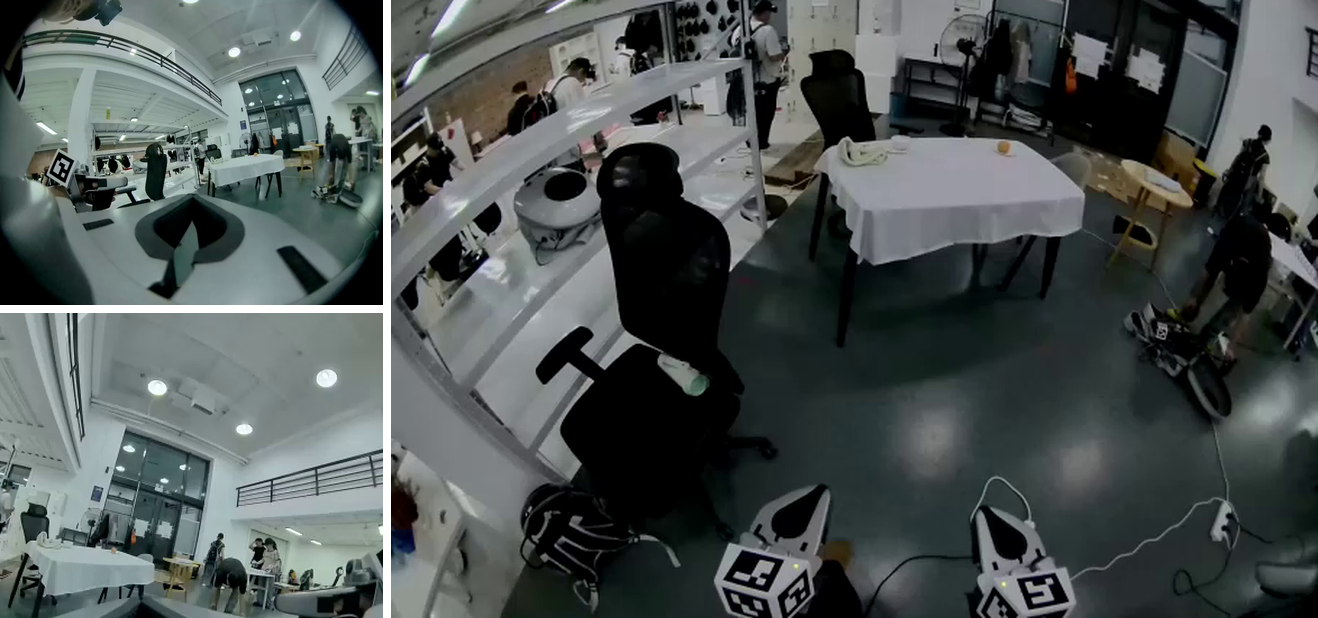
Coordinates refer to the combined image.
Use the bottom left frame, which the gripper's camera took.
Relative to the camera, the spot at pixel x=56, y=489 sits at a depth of 12 ft.
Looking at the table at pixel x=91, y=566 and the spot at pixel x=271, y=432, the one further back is the spot at pixel x=271, y=432.
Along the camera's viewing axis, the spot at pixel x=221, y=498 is 21 ft out.
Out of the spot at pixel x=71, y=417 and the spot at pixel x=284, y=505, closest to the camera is the spot at pixel x=71, y=417.
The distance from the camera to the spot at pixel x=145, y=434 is 19 ft.
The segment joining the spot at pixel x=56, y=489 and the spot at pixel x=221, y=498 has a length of 18 ft.
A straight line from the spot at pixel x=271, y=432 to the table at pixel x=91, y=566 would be 23 ft long.
